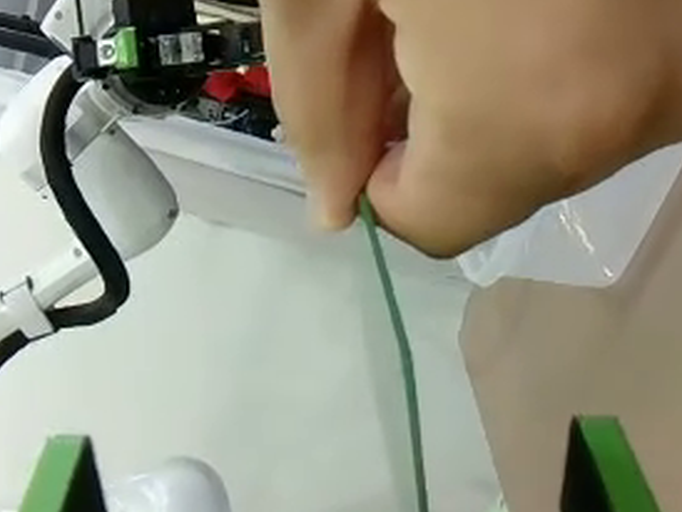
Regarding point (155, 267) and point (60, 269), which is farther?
point (155, 267)

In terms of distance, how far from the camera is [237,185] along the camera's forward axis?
6.547ft

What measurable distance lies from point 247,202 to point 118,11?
1.363 m

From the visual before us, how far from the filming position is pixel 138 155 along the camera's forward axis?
2.492 feet

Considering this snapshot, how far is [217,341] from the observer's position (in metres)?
1.910

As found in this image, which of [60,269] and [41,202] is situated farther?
[41,202]

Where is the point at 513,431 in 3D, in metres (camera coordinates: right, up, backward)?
(0.135, -0.138, -0.686)

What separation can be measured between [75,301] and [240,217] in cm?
107.7

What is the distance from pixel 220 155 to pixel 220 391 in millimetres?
555

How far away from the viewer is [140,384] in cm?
195.5

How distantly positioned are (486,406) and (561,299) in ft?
0.434

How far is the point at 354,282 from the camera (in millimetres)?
1875

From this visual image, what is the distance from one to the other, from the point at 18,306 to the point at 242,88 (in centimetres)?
126.1

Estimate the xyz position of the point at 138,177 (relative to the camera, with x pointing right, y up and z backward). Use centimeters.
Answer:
(-17.2, 6.6, -74.8)

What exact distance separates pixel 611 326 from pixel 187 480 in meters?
0.452

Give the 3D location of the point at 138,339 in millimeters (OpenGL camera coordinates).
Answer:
(-436, -183, -1904)

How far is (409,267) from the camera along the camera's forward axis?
191.9 centimetres

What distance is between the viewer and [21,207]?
5.801 ft

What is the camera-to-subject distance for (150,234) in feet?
2.488

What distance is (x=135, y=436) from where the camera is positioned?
202.1cm
